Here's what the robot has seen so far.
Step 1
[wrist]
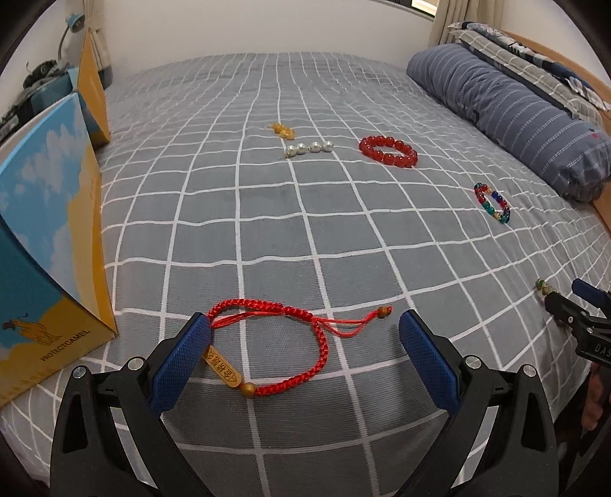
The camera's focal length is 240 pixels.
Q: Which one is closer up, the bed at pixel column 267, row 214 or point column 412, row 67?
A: The bed at pixel column 267, row 214
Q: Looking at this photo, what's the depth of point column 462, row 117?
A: Approximately 59.4 centimeters
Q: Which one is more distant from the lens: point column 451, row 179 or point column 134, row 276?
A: Point column 451, row 179
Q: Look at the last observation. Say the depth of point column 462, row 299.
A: Approximately 13.3 centimeters
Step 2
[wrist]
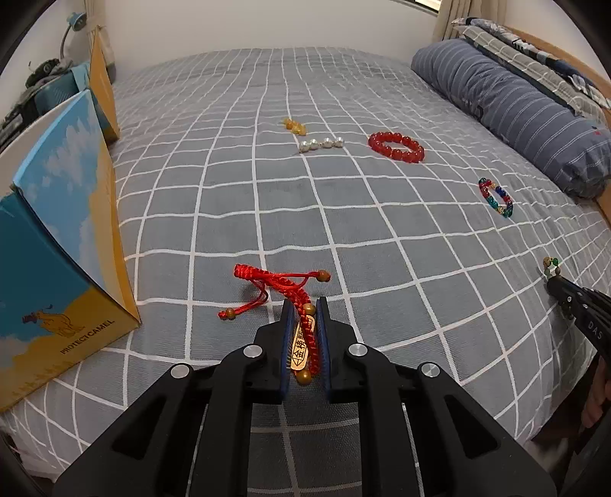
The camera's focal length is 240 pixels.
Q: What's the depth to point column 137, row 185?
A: Approximately 19.0 centimeters
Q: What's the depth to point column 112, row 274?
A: Approximately 10.7 centimeters
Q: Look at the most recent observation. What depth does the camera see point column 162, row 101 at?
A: Approximately 44.2 centimeters
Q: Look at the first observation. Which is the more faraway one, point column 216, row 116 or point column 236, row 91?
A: Point column 236, row 91
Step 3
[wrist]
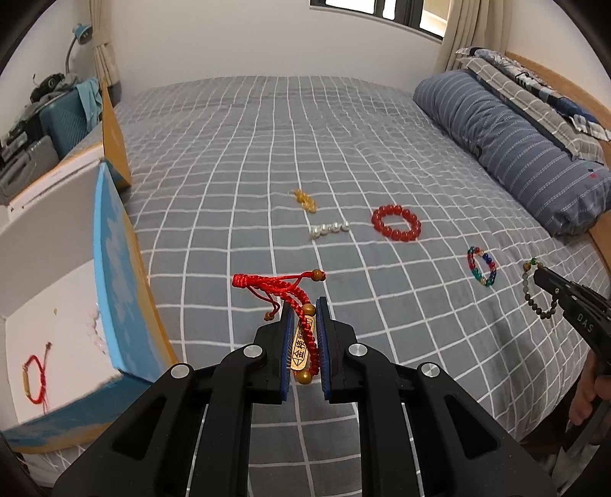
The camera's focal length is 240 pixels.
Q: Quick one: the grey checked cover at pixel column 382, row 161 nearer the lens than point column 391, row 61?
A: Yep
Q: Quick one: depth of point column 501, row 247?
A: Approximately 32.2 centimeters
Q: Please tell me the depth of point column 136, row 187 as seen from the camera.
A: Approximately 34.8 centimeters
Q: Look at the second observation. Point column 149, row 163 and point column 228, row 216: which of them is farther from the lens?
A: Point column 149, row 163
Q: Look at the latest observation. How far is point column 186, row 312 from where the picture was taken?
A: Approximately 20.3 centimeters
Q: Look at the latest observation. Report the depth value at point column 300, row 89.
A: Approximately 78.5 centimeters
